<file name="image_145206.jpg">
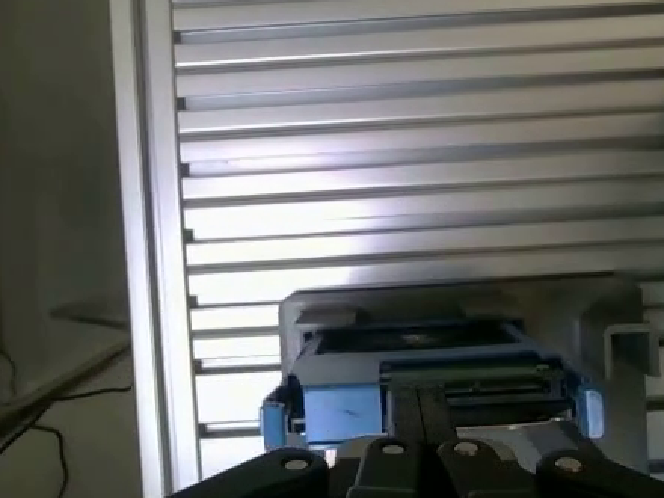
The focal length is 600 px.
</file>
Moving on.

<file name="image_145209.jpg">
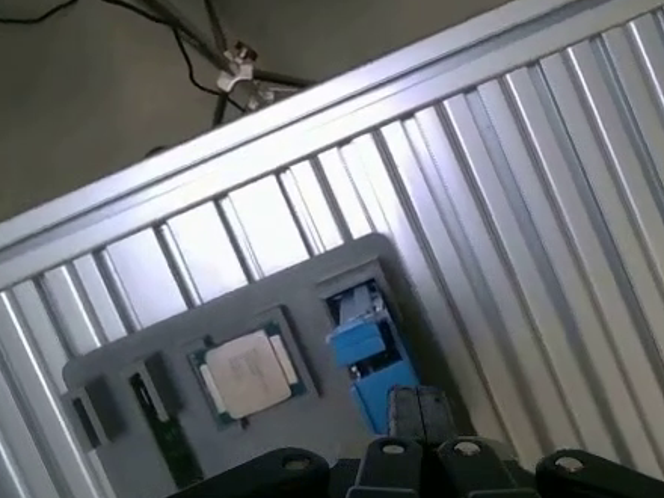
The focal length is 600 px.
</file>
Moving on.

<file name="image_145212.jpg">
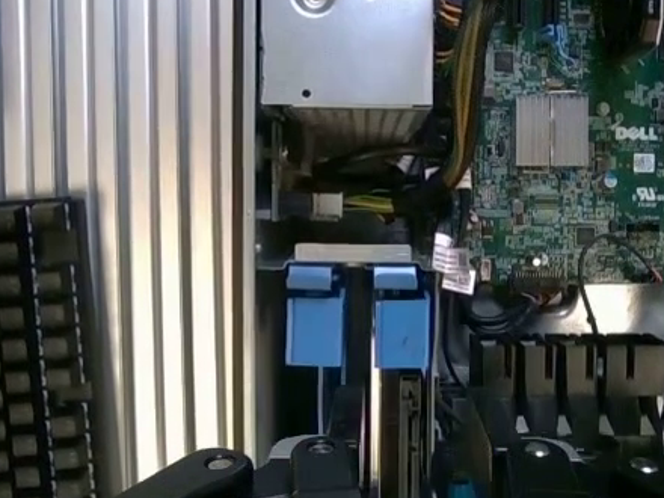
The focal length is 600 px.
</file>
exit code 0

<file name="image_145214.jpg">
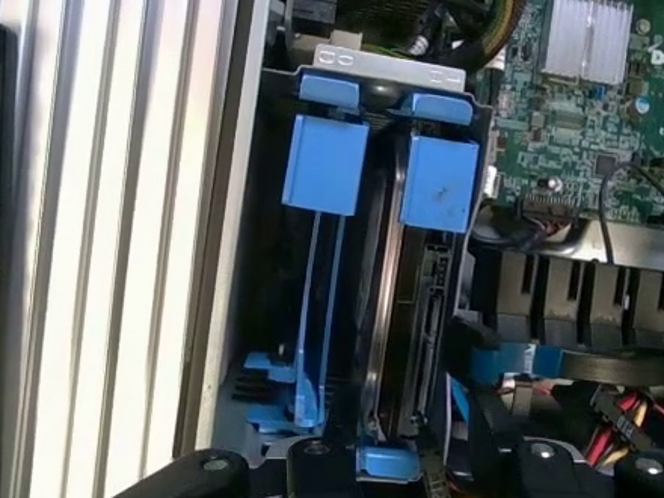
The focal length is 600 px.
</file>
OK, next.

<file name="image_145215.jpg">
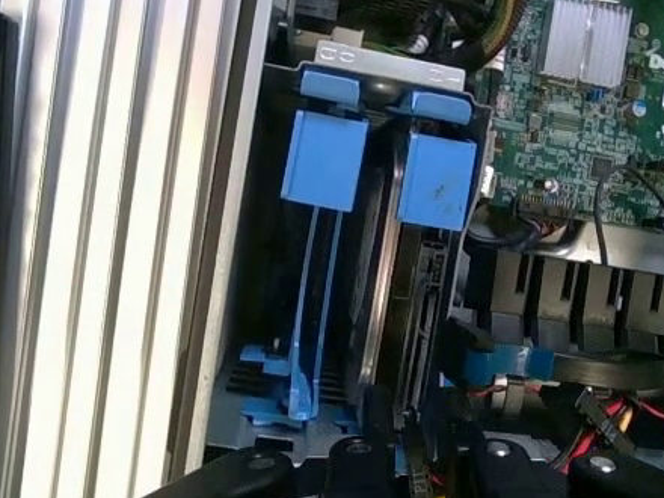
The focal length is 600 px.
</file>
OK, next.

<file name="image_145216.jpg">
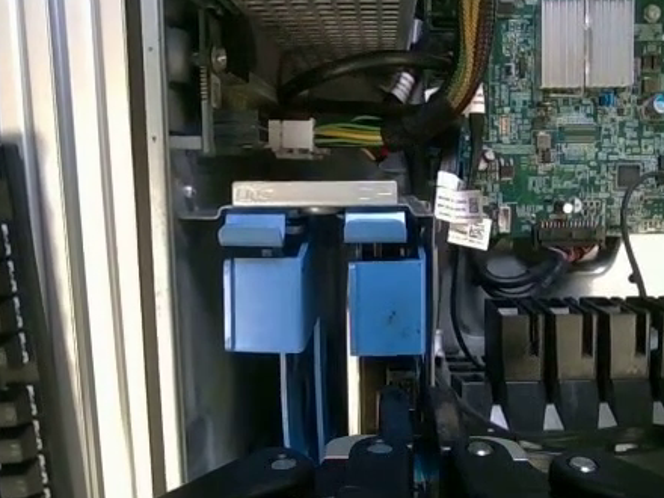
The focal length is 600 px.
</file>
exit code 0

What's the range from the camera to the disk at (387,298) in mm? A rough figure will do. 161
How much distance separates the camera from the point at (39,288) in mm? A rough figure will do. 331
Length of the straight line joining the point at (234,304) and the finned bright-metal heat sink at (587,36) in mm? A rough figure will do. 215
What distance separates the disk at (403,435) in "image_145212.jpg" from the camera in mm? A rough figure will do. 238
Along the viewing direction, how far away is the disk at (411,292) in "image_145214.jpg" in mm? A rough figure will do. 180
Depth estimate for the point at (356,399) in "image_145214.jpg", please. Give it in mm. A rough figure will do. 195
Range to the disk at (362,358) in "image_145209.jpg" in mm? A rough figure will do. 189
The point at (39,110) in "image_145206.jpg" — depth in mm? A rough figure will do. 1212
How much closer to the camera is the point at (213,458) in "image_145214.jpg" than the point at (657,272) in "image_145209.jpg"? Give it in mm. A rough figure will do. 235
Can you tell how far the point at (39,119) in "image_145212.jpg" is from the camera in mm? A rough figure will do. 394
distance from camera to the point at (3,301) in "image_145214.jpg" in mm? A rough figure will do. 322
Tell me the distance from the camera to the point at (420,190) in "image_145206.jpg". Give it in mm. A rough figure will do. 353
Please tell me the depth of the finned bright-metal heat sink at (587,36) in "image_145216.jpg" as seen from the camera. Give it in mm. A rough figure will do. 269
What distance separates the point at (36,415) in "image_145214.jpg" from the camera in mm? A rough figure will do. 338
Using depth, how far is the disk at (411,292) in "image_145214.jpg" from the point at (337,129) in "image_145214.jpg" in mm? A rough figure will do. 54
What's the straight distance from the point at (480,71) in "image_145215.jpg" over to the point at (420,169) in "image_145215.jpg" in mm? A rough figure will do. 108
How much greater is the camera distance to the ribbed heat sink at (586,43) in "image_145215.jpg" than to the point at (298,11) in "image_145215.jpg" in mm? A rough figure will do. 118
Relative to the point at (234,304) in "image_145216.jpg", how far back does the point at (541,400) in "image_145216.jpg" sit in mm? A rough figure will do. 59
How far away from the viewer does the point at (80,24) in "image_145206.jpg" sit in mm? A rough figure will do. 1195
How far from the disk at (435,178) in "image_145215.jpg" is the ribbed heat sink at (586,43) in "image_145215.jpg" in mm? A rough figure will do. 186
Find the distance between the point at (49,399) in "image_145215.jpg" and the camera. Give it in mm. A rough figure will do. 339
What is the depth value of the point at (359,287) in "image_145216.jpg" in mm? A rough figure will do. 161
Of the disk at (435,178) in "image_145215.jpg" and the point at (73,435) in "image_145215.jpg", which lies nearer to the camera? disk at (435,178) in "image_145215.jpg"
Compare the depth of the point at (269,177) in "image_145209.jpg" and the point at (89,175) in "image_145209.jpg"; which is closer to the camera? point at (269,177) in "image_145209.jpg"
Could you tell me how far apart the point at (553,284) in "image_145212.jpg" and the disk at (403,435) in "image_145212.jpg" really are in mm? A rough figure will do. 168
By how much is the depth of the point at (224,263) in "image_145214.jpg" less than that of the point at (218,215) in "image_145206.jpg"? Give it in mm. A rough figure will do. 208
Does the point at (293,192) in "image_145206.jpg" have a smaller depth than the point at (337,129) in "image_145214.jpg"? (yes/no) No.
